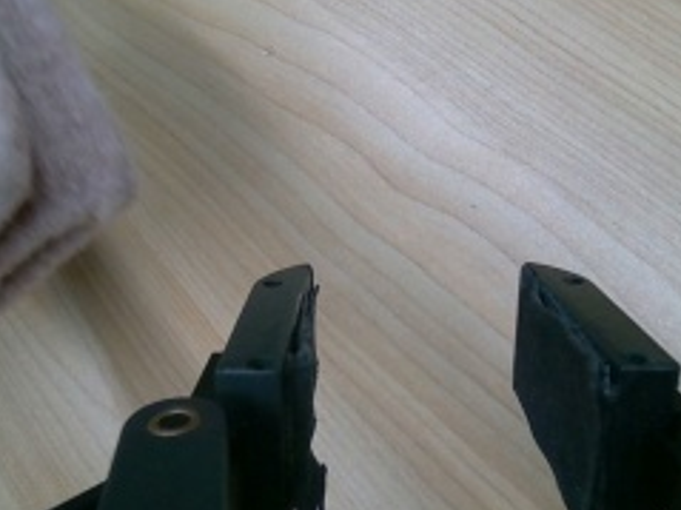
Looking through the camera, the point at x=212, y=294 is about 7.5 in away.
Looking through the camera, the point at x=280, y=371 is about 2.9 in away.
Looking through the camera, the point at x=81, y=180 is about 5.3 in away.
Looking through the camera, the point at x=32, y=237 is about 5.4 in away.
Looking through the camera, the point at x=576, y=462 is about 3.1 in away.
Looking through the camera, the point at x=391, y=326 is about 7.0 in away.
